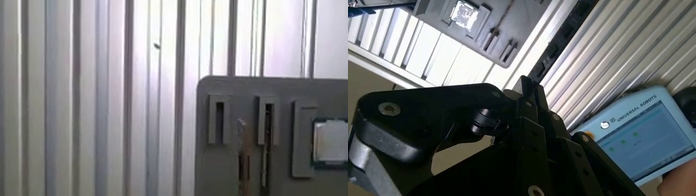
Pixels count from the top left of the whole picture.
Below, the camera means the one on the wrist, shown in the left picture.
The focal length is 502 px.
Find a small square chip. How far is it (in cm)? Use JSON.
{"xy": [334, 143], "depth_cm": 37.3}
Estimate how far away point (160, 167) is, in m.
0.392
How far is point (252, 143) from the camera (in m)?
0.381
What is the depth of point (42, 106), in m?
0.385
